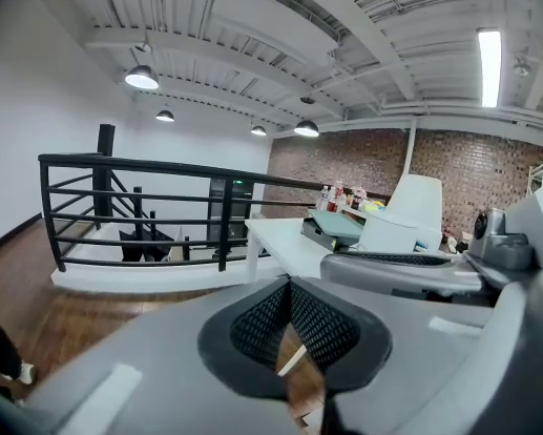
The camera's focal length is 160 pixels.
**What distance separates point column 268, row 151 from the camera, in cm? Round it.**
652 centimeters

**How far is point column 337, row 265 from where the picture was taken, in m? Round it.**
0.10 meters

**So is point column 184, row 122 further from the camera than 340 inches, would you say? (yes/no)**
no

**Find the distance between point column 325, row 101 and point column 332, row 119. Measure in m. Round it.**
1.02 meters

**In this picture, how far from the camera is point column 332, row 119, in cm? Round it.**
384 centimeters

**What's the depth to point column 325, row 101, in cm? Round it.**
297 centimeters

